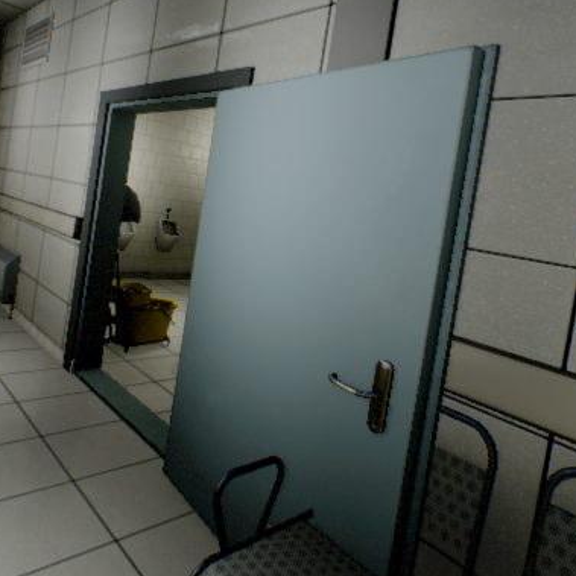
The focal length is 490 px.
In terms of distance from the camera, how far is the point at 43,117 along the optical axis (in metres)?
4.63

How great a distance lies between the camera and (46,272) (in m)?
4.39

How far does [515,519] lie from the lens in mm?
1523

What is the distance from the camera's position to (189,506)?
2529 millimetres

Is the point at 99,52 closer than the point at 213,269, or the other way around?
the point at 213,269

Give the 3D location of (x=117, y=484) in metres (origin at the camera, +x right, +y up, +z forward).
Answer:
(-0.87, -0.97, 2.61)

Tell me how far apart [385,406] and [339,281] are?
1.43ft

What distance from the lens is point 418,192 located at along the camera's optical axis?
4.83ft

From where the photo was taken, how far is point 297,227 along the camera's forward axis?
1.91 meters

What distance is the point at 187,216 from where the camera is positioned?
8.40m

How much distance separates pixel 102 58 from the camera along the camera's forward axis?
12.0 feet

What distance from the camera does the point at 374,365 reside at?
1.61 metres

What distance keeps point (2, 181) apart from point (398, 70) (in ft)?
18.2

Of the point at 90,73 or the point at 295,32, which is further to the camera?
the point at 90,73

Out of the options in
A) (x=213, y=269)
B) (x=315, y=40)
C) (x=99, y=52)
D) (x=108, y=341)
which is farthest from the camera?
(x=108, y=341)

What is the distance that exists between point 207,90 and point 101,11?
76.7 inches

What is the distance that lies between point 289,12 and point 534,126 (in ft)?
4.34

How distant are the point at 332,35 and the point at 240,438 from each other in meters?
1.76

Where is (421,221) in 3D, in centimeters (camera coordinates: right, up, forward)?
(40, 21, 146)

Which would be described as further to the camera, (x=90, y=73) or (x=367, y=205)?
(x=90, y=73)

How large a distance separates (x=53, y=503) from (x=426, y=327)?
1955 mm

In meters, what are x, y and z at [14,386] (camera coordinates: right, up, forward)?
(-1.90, -0.66, 3.47)

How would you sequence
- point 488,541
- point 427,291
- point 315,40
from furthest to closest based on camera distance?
1. point 315,40
2. point 488,541
3. point 427,291
